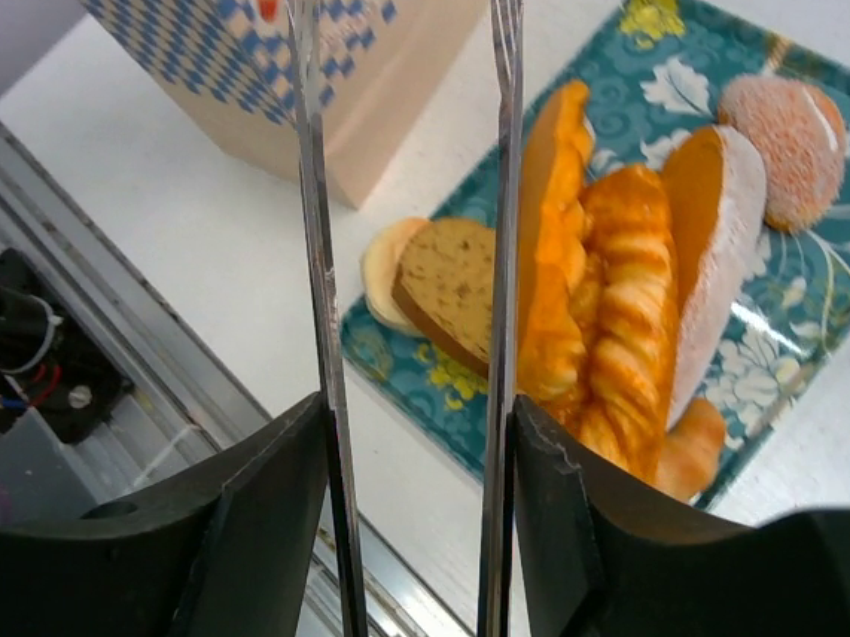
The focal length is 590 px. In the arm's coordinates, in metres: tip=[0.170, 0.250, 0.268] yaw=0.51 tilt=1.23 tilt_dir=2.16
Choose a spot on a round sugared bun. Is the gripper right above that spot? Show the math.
Round sugared bun: at (779, 140)
Going straight down, the gripper lands at: (516, 493)
Error right in the picture ≈ 0.174 m
Error up in the picture ≈ 0.202 m
Picture right, in the arm's axes = (cos(yaw), sin(yaw)) = (cos(0.51), sin(0.51)) = (0.873, 0.488)
Picture up, in the arm's axes = (-sin(yaw), cos(yaw)) = (-0.488, 0.873)
Move = error right × picture right + error up × picture up = 0.174 × (0.873, 0.488) + 0.202 × (-0.488, 0.873) = (0.053, 0.261) m
Goal = tip + move = (0.170, 0.250) + (0.053, 0.261) = (0.223, 0.511) m
Distance to move = √(0.053² + 0.261²) = 0.266 m
Lined up (within 0.02 m)? 0.266 ≥ 0.02, so no
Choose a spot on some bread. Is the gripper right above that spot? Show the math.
Bread: at (622, 290)
Going straight down, the gripper lands at: (516, 493)
Error right in the picture ≈ 0.069 m
Error up in the picture ≈ 0.094 m
Picture right, in the arm's axes = (cos(yaw), sin(yaw)) = (cos(0.51), sin(0.51)) = (0.873, 0.488)
Picture up, in the arm's axes = (-sin(yaw), cos(yaw)) = (-0.488, 0.873)
Move = error right × picture right + error up × picture up = 0.069 × (0.873, 0.488) + 0.094 × (-0.488, 0.873) = (0.014, 0.116) m
Goal = tip + move = (0.170, 0.250) + (0.014, 0.116) = (0.184, 0.366) m
Distance to move = √(0.014² + 0.116²) = 0.117 m
Lined up (within 0.02 m)? 0.117 ≥ 0.02, so no
